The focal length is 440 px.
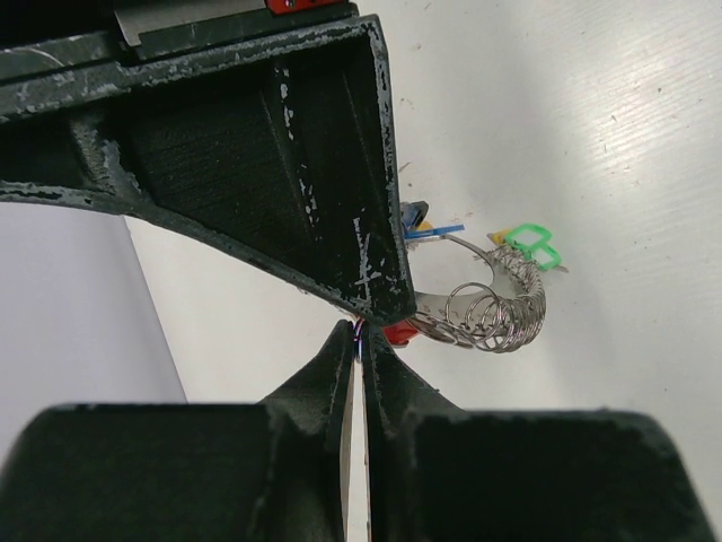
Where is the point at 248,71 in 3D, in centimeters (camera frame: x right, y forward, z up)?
(-2.3, 9.1, 4.2)

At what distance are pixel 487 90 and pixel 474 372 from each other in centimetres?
23.7

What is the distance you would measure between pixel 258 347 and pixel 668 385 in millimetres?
423

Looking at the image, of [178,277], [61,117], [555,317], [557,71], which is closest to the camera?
[61,117]

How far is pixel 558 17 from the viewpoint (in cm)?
30.5

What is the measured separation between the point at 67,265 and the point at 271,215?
63.4cm

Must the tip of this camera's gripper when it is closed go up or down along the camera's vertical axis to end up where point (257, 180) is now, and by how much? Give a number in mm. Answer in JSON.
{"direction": "up", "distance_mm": 41}

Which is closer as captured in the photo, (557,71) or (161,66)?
(161,66)

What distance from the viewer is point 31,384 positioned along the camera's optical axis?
1.794 ft

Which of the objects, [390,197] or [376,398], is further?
[390,197]

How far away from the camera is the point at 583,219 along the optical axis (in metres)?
0.323

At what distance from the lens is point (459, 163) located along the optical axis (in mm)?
365

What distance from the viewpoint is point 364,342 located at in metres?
0.119

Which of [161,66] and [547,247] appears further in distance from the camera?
[547,247]

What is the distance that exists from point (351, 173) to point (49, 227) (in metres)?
0.654

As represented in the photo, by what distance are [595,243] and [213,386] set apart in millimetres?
520

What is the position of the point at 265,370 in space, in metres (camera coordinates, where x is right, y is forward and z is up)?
(-0.121, 0.556, -0.120)

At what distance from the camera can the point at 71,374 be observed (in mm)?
583

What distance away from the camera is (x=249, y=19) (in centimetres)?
8.8

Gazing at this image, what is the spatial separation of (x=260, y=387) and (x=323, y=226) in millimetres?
496

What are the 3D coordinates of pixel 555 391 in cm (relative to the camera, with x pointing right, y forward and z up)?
(15.9, 36.1, -9.5)

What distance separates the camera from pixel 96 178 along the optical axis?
0.278ft

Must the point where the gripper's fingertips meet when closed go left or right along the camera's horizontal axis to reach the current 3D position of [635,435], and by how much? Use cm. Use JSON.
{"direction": "right", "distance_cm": 2.1}

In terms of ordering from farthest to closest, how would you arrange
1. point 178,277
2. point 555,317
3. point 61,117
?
point 178,277 > point 555,317 > point 61,117

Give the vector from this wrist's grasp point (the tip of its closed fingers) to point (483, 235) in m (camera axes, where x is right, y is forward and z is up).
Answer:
(0.101, 0.218, 0.051)

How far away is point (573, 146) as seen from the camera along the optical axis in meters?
0.317

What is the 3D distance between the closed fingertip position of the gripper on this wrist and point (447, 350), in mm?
276
